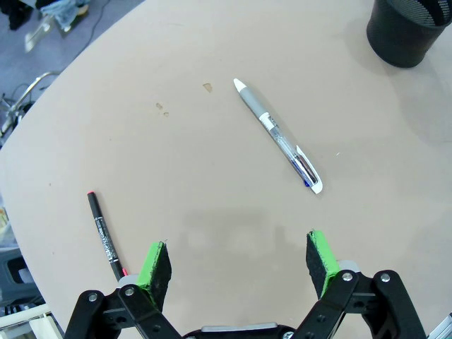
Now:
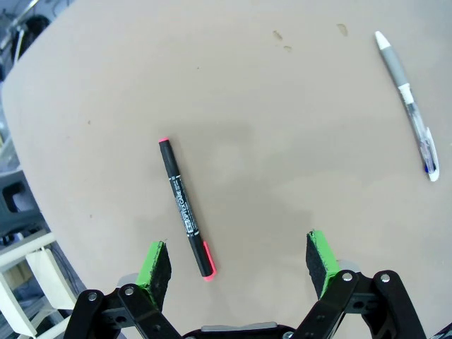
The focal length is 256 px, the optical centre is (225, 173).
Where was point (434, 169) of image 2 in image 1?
[314, 181]
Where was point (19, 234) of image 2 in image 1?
[25, 306]
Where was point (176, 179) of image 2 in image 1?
[98, 220]
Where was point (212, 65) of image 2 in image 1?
[119, 136]
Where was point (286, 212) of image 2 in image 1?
[177, 240]
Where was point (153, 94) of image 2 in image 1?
[86, 161]
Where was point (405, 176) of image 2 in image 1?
[283, 195]
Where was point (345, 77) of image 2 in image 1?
[211, 124]
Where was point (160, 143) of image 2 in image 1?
[88, 194]
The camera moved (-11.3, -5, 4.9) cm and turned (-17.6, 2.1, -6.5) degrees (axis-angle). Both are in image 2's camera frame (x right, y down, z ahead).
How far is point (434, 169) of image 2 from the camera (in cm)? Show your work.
In image 1: (314, 181)
Lens distortion: too large to triangulate
Depth by eye ≈ 17.8 cm
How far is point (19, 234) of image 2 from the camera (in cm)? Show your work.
In image 1: (25, 306)
Lens distortion: too large to triangulate
Depth by eye ≈ 115.8 cm
